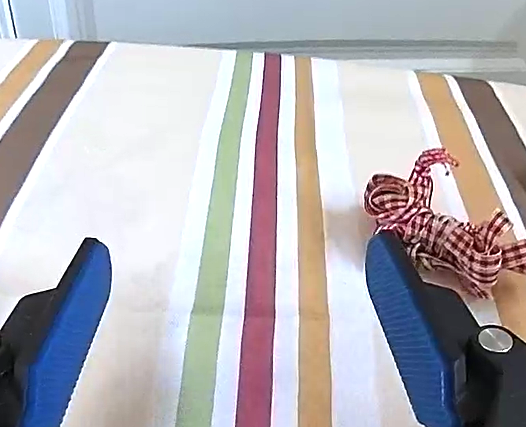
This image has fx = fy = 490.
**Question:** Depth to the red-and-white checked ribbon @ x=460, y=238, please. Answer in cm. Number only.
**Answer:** 18.6

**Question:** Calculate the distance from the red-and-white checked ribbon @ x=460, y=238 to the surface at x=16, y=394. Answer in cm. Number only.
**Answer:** 16.8

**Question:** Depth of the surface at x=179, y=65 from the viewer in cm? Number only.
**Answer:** 31.1

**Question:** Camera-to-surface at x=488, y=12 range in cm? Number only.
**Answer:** 56.5

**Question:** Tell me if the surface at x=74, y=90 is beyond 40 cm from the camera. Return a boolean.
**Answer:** false

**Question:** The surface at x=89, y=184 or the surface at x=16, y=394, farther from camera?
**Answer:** surface at x=89, y=184

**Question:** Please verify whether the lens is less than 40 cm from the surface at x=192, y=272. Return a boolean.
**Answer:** true

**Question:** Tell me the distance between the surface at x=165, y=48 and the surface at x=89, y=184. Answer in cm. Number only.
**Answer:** 14.5

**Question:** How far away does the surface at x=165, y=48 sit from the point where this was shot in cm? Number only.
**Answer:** 32.8

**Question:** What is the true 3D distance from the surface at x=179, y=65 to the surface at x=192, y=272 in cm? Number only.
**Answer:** 16.9

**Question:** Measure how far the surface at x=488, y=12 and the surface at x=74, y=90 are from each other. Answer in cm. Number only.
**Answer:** 54.8

